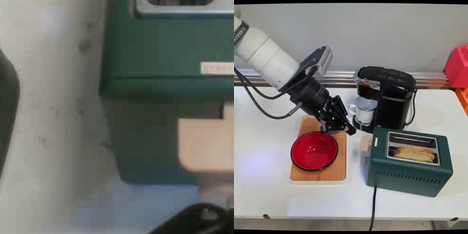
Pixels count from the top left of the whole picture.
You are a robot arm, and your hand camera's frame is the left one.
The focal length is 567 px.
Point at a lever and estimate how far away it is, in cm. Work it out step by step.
Location: (229, 145)
Endpoints: (229, 102), (231, 174)
Size in the image = √((231 − 229)² + (174 − 102)²) = 72 px
True size ≈ 3.5 cm
Depth = focal length × true size ÷ size in the image = 567 × 3.5 ÷ 72 = 27.6 cm
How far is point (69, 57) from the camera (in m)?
0.47
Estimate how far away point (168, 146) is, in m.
0.33
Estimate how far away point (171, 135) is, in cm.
31.3
